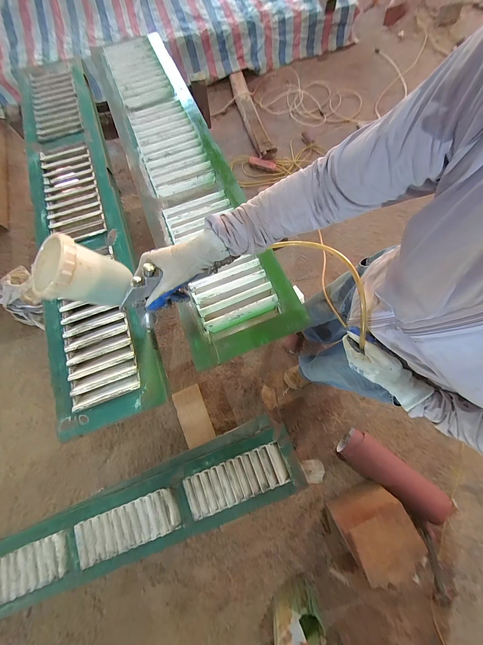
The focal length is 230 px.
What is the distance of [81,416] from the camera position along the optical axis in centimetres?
59.7

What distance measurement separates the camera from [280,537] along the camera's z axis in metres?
1.138

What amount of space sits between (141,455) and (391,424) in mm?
1347

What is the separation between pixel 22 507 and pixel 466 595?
215.8 cm

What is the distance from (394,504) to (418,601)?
0.568 metres

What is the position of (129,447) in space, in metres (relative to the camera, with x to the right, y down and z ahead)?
(-0.610, 0.686, 1.293)

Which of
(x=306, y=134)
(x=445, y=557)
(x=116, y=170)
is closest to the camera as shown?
(x=445, y=557)

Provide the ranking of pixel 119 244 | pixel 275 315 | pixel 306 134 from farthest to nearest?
pixel 306 134
pixel 119 244
pixel 275 315

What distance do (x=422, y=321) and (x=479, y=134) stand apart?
14.7cm

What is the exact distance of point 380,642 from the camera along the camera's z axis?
1.049 metres

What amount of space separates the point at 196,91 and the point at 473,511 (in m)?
2.437

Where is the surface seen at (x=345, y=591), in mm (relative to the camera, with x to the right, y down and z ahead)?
(478, 1229, 1050)

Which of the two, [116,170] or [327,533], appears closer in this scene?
[327,533]

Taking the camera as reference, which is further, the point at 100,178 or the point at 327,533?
the point at 327,533

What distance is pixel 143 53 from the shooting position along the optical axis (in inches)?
43.84

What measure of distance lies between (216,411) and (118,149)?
218.6 centimetres

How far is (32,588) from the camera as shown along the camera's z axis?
1028 millimetres

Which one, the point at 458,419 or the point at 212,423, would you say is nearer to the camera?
the point at 458,419

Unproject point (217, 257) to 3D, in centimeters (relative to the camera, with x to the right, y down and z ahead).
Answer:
(-3.6, -9.9, 35.9)

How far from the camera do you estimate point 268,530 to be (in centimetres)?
114.6

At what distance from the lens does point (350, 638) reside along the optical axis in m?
1.039

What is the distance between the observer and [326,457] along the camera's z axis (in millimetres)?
1215

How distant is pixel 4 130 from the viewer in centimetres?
184.0
